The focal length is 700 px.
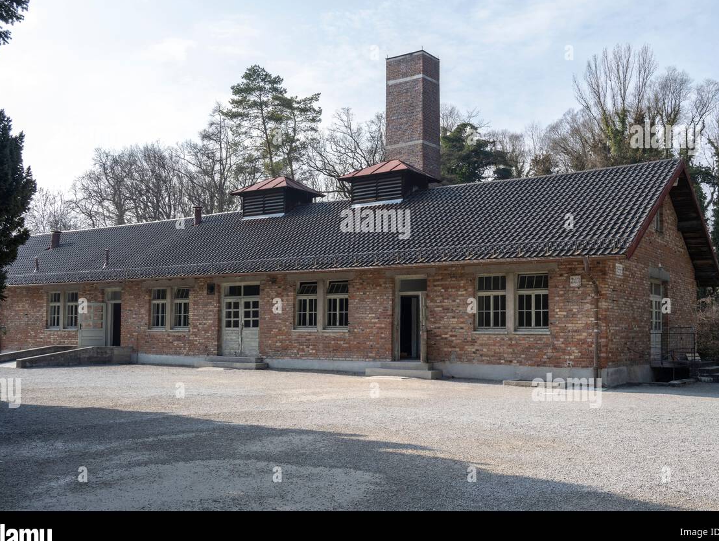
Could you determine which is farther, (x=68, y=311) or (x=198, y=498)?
(x=68, y=311)

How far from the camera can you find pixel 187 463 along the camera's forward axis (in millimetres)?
7526

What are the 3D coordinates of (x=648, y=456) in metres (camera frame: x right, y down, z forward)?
(3.32, 2.14, 7.95)

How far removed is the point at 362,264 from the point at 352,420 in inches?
345

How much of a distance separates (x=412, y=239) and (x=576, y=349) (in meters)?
5.68

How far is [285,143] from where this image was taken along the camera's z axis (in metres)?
39.2

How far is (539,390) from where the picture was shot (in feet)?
50.4

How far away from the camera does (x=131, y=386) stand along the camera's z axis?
1639 centimetres

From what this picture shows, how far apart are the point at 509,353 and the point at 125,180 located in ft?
113

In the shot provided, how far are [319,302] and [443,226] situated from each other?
4.33 meters

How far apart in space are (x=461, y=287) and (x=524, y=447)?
9.71m

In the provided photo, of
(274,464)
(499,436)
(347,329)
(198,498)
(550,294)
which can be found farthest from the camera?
(347,329)

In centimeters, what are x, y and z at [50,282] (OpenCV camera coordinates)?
(-1156, 44, 2634)

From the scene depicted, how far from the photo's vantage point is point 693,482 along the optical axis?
6.70 metres

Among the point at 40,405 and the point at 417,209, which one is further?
the point at 417,209

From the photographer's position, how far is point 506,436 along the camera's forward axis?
9416mm

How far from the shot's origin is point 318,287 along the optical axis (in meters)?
20.8

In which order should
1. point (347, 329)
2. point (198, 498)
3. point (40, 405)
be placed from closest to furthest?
point (198, 498), point (40, 405), point (347, 329)

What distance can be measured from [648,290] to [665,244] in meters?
2.13

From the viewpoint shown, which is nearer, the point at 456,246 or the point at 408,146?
the point at 456,246

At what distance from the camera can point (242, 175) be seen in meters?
40.2

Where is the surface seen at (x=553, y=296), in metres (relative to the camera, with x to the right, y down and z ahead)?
(4.70, 0.63, 16.70)

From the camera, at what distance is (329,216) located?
2349cm
